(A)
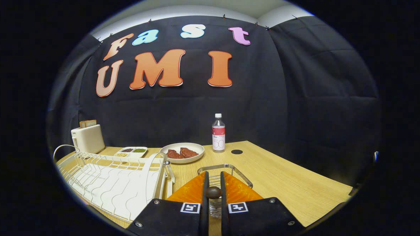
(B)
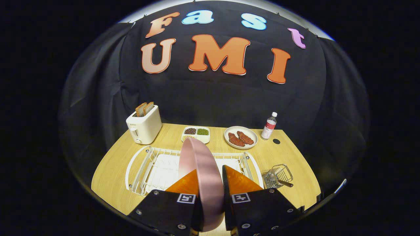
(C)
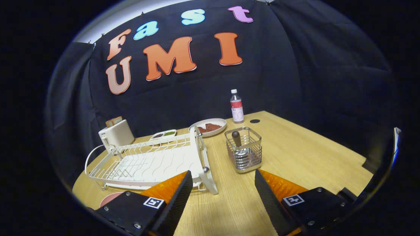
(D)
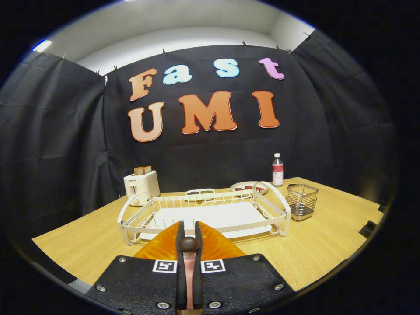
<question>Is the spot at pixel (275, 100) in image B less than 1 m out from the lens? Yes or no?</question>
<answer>yes</answer>
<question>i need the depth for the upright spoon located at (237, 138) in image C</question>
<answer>0.285 m</answer>
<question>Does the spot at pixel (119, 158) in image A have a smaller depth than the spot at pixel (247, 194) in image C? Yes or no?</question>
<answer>no</answer>
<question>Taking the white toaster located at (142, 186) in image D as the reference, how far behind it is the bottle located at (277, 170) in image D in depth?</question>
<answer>0.122 m</answer>
